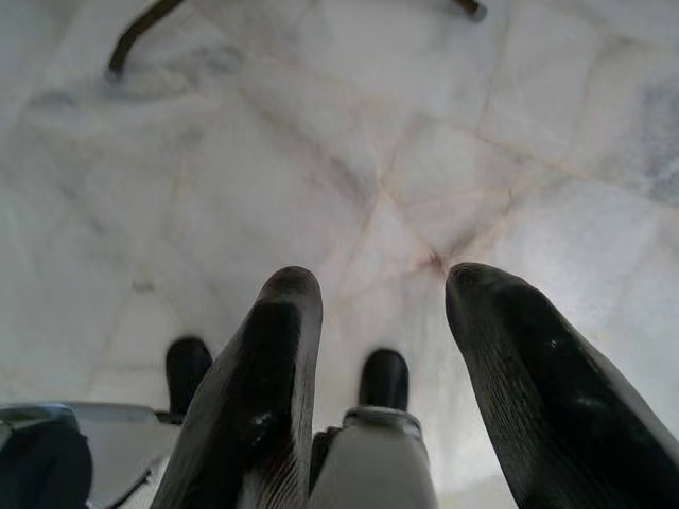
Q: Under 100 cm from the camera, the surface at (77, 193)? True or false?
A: true
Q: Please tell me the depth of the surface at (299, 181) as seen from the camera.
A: Looks like 71.0 cm.
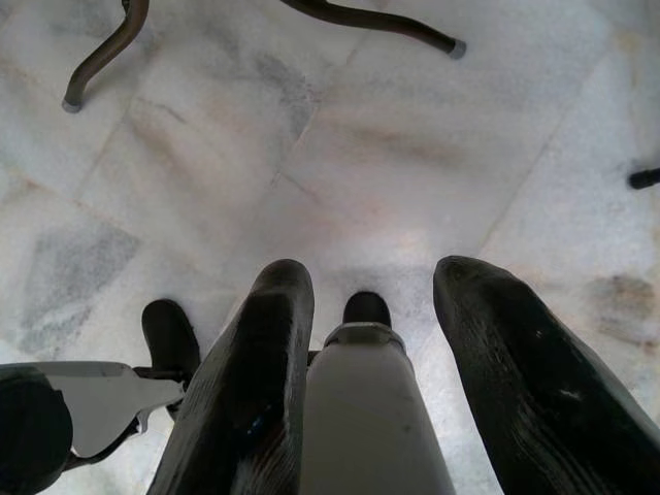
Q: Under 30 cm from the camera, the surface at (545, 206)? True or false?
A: false
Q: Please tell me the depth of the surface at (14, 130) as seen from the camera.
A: Looks like 70.7 cm.
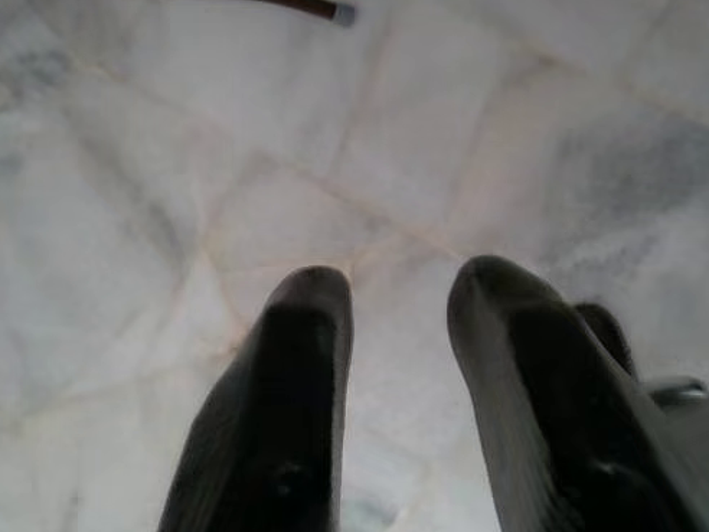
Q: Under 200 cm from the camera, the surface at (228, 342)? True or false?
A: true
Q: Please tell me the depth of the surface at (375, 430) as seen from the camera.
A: Looks like 70.1 cm.
